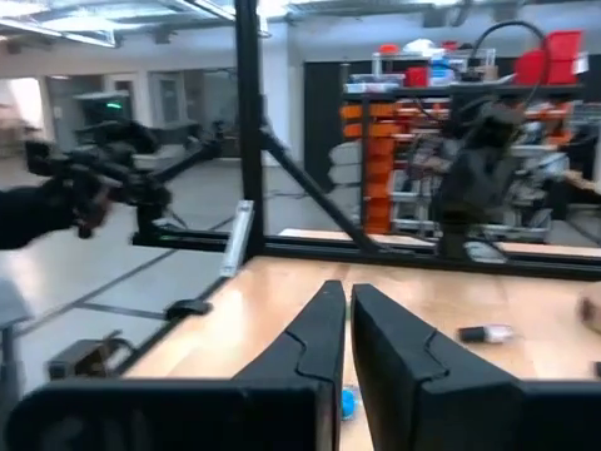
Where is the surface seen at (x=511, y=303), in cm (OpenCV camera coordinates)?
(29.9, 11.1, 56.5)

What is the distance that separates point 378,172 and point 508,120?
6.700ft

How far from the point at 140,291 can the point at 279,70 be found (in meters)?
3.359

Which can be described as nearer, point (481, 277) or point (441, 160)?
point (441, 160)

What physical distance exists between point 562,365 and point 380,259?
13.23 inches

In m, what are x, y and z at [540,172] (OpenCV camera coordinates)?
(1.197, -0.266, 1.992)

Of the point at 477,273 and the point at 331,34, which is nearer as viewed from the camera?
the point at 477,273

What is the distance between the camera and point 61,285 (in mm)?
2630

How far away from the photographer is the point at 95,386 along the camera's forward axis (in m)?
0.035

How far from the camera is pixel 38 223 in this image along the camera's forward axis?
2.027ft

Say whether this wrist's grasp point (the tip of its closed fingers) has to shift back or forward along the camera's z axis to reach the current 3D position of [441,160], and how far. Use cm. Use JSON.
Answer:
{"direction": "forward", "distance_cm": 42.2}

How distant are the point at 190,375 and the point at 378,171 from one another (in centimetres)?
223.6

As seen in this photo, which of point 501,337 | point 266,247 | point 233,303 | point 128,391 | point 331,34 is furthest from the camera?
point 331,34

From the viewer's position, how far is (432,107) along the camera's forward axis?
2.185 meters

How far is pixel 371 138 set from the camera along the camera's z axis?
2.488 metres

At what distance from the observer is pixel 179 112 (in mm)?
5053

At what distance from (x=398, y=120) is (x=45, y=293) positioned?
7.864 feet

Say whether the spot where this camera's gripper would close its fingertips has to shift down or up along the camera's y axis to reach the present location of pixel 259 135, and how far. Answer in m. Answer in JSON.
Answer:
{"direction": "up", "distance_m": 0.175}

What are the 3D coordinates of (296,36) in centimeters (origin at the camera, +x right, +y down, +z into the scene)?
(-5.0, -223.8, 479.4)

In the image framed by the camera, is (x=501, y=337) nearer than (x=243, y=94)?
Yes

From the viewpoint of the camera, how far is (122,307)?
2.297 m

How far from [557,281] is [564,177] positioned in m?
1.696

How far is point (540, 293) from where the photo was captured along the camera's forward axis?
1.953 feet

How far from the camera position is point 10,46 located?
4700 mm

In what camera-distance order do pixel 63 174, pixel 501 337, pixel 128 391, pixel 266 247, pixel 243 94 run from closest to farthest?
pixel 128 391 → pixel 501 337 → pixel 63 174 → pixel 243 94 → pixel 266 247

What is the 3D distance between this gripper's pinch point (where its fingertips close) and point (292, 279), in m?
0.558

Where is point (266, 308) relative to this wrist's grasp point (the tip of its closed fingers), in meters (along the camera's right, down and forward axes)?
(-0.060, 0.097, 0.455)
